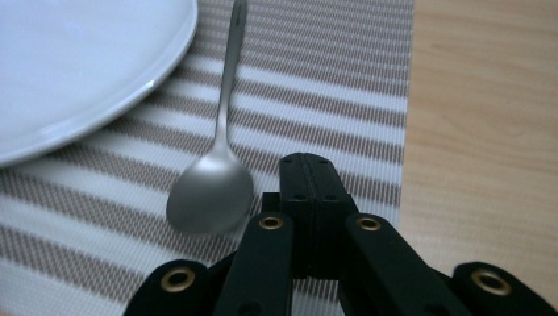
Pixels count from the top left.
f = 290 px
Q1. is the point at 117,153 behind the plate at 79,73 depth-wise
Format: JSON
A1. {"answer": false}

